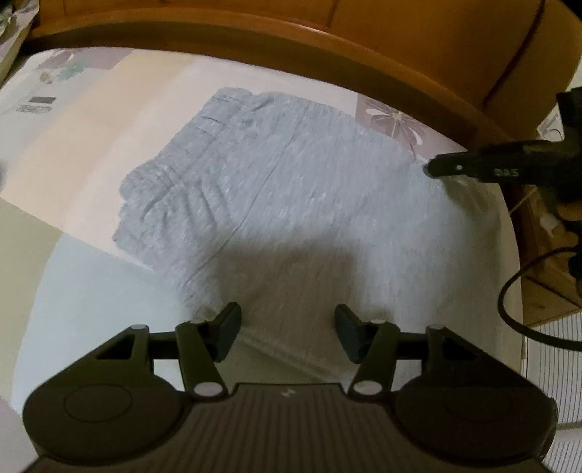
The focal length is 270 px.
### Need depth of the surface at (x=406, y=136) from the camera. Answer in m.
0.333m

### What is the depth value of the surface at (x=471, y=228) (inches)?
10.9in

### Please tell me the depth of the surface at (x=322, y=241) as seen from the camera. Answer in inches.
9.0in

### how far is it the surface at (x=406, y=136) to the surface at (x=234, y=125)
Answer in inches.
9.3in

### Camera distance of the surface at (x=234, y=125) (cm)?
26.5cm

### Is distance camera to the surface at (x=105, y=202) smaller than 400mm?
Yes

